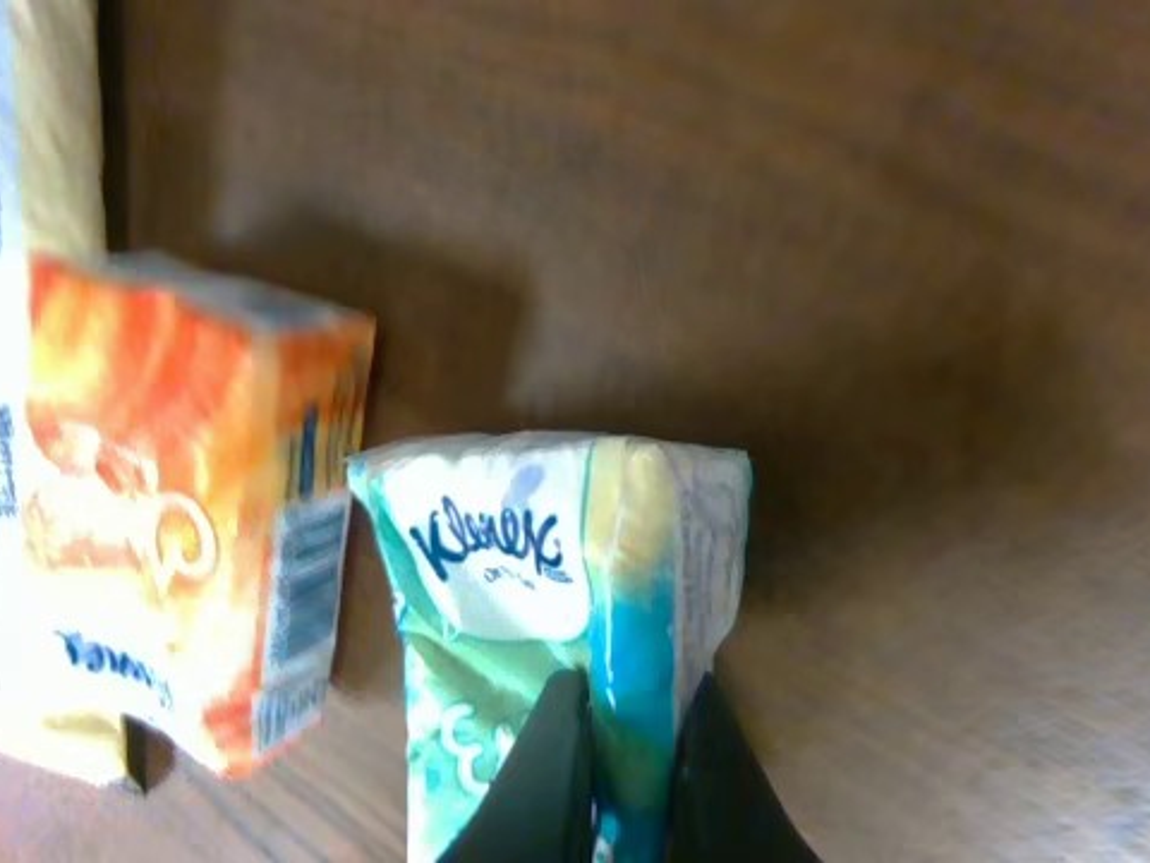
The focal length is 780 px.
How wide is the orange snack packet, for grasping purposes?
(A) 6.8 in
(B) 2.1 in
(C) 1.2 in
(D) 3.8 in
B
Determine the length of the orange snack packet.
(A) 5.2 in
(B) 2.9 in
B
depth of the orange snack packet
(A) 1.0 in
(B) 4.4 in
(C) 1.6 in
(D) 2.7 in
B
